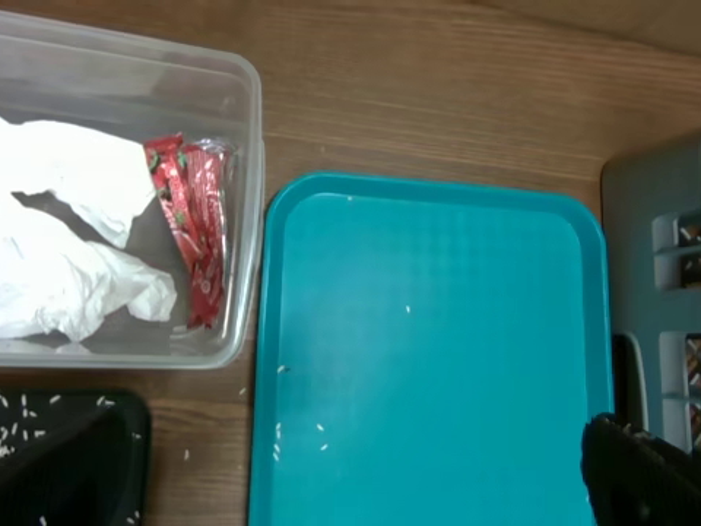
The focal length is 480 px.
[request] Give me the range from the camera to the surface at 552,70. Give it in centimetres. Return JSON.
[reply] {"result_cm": 45.9}
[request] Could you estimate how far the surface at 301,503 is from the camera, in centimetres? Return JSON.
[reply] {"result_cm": 34.9}
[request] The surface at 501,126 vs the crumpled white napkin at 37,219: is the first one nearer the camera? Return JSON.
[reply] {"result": false}
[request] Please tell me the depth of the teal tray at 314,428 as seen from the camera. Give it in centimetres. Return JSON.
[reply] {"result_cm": 35.9}
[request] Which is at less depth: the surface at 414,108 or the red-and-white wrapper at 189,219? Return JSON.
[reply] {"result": "red-and-white wrapper at 189,219"}
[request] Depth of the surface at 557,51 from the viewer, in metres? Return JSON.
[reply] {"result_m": 0.464}
